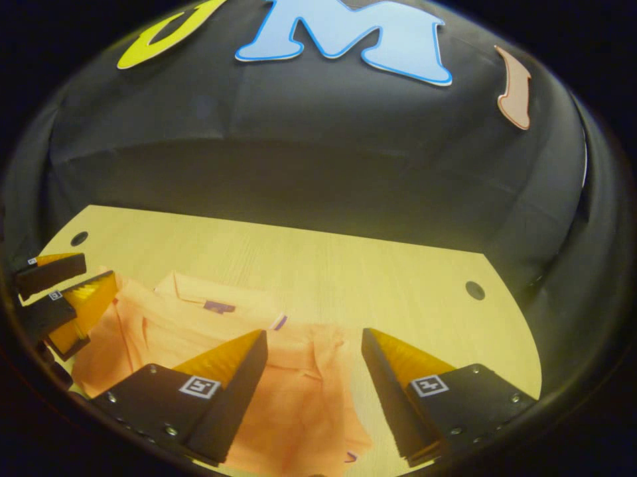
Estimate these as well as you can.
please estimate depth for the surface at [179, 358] Roughly 147 millimeters from the viewpoint.
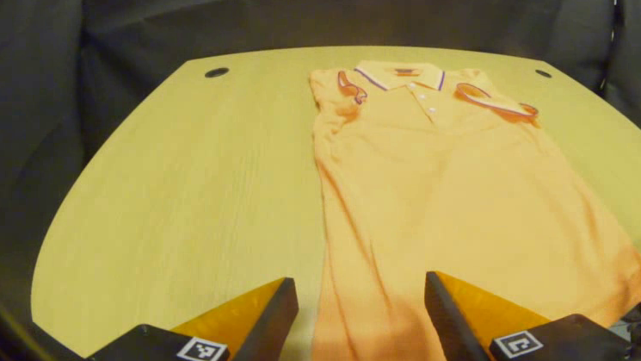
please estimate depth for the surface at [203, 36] Roughly 638 millimeters from the viewpoint.
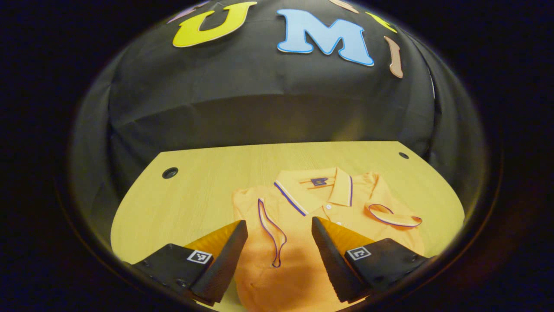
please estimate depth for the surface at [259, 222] Roughly 195 millimeters from the viewpoint.
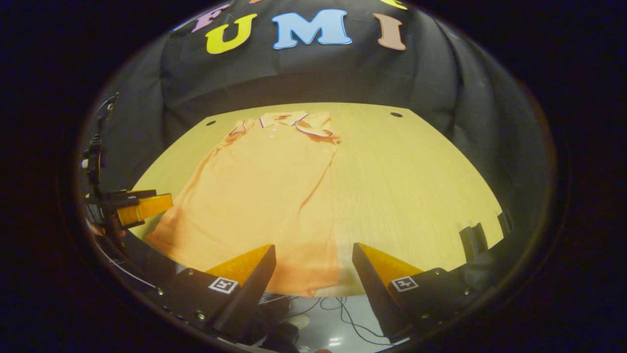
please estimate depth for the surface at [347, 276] Roughly 151 millimeters from the viewpoint.
